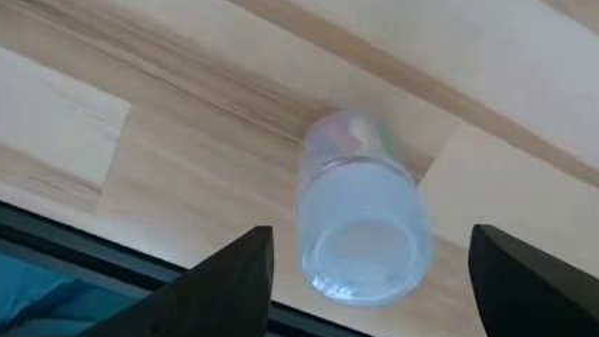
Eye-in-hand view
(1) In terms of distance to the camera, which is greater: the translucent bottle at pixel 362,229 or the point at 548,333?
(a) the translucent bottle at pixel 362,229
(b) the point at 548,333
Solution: a
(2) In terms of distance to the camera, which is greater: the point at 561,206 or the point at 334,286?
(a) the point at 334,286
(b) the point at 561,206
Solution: b
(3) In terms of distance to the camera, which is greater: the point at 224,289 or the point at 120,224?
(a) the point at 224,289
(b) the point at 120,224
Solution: b
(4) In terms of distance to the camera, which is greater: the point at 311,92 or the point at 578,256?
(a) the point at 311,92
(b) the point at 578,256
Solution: b
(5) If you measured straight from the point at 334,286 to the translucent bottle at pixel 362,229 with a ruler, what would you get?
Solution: 16 mm.
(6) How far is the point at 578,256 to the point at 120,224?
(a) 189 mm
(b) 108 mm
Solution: a
